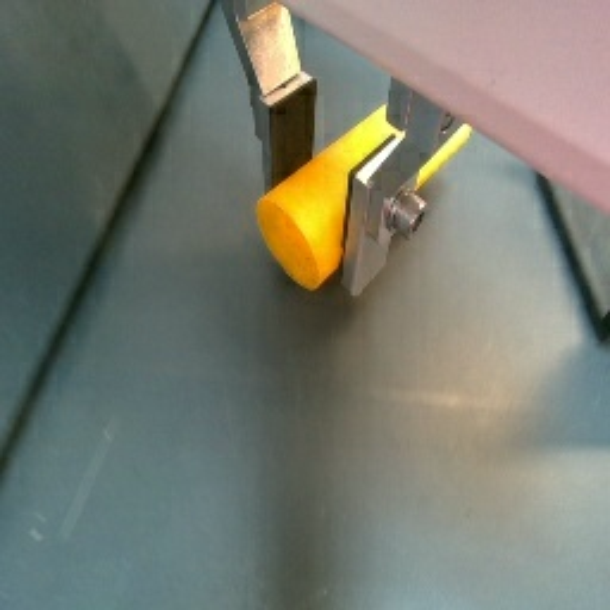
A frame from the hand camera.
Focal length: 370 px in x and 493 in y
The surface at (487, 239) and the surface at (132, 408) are 16 centimetres apart.
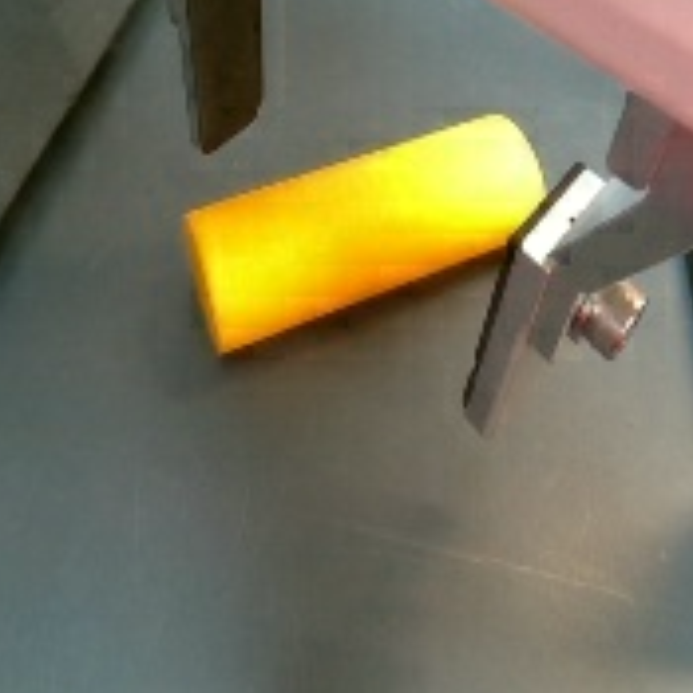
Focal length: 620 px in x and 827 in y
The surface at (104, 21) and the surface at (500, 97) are 15 centimetres apart.
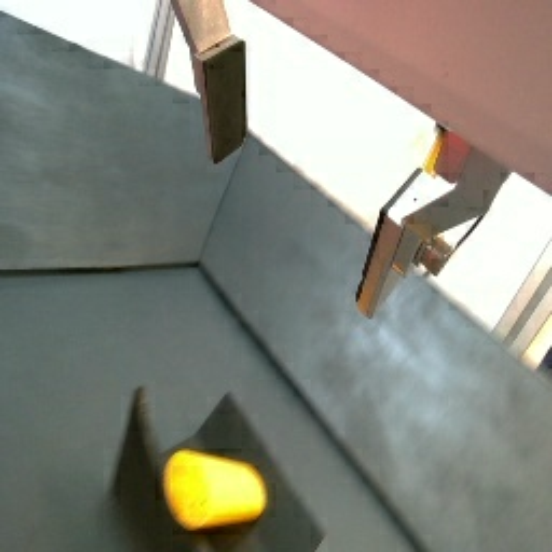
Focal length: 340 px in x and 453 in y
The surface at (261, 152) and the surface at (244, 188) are 7 centimetres apart.
